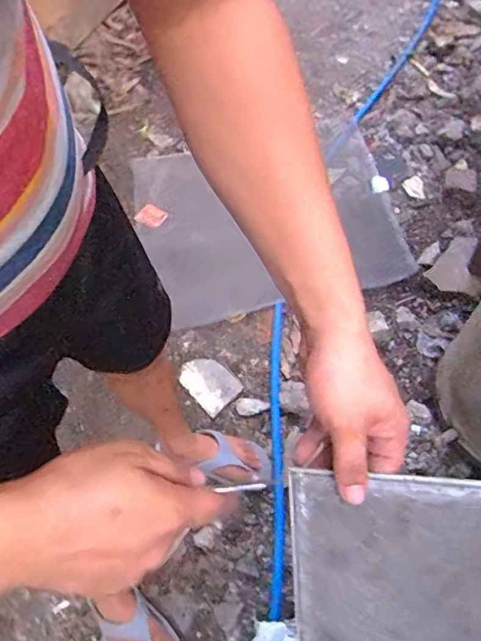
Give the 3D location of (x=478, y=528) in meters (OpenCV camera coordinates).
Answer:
(0.154, 0.134, 0.305)

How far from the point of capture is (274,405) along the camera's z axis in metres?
1.117

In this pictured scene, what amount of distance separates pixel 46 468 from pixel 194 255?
4.296 feet

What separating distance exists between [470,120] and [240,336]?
107.4cm

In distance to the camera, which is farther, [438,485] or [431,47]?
[431,47]

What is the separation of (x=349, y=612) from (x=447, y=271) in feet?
3.561

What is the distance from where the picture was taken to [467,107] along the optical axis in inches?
62.50

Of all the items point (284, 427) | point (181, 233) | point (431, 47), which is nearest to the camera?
point (284, 427)

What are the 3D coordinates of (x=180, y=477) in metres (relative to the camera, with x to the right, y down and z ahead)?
(-0.037, 0.097, 0.292)

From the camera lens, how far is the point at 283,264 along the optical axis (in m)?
0.322

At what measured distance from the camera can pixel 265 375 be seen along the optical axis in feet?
3.879

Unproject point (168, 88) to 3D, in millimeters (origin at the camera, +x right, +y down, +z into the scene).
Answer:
(-46, -149, 303)

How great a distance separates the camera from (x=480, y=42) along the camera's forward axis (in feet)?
5.559

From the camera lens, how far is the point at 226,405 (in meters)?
1.151

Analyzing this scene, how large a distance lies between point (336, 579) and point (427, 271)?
1.080m

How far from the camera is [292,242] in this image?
1.027ft

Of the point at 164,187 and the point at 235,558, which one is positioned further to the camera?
the point at 164,187

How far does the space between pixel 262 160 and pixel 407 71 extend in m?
1.693

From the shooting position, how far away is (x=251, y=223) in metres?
0.326

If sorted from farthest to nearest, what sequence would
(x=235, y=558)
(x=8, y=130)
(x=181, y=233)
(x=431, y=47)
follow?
(x=431, y=47) > (x=181, y=233) > (x=235, y=558) > (x=8, y=130)

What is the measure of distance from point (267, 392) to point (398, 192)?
2.494 ft

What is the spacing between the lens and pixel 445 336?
1.173m

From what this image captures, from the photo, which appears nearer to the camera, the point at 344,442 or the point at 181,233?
the point at 344,442
